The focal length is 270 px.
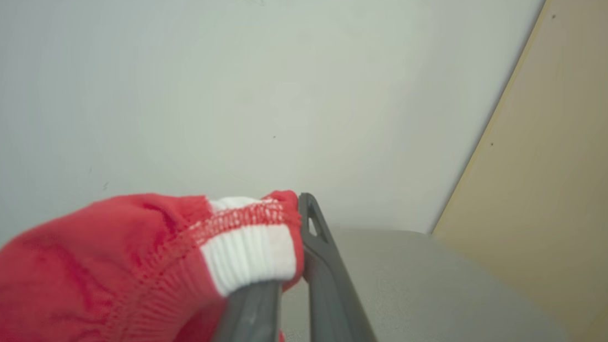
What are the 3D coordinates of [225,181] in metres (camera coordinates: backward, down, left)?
(-0.727, 0.028, 0.211)

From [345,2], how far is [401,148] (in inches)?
16.36

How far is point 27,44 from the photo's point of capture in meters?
0.483

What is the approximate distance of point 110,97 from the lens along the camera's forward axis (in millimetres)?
566

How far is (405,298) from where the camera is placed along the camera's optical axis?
0.521 m

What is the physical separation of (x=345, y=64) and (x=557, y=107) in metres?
0.509

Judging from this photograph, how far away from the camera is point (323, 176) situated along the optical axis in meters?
0.786

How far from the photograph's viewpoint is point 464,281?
62.0 centimetres

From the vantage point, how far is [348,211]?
0.862 metres

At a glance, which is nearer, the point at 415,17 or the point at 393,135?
the point at 415,17

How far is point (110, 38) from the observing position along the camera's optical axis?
526mm

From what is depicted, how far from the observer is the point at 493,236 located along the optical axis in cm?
70.1

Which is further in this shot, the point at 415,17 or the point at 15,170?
the point at 415,17

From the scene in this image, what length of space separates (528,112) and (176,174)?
0.903 metres

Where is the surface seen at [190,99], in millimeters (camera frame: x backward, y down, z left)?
(-622, -161, 256)

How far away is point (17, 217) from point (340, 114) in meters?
0.800

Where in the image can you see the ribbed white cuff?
(249, 256)
